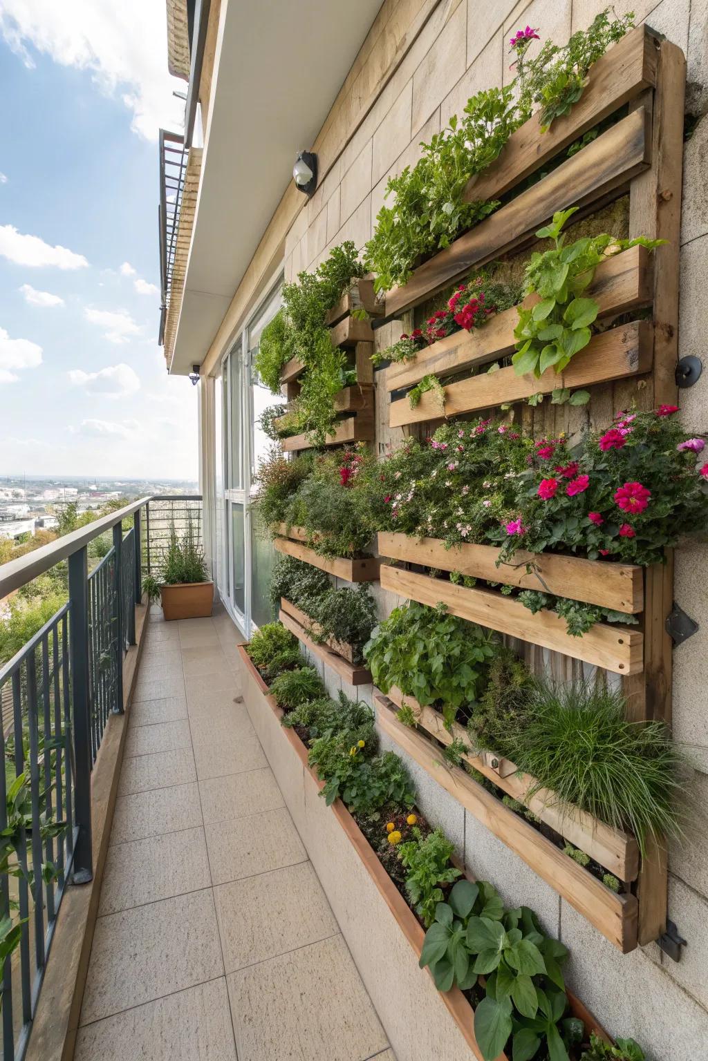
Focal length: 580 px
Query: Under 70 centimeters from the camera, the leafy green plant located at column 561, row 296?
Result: No
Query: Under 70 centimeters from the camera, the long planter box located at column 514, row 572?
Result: No
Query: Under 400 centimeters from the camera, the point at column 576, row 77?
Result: Yes
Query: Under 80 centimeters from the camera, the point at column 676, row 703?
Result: No
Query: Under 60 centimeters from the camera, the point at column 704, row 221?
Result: No
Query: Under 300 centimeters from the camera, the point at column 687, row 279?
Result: Yes
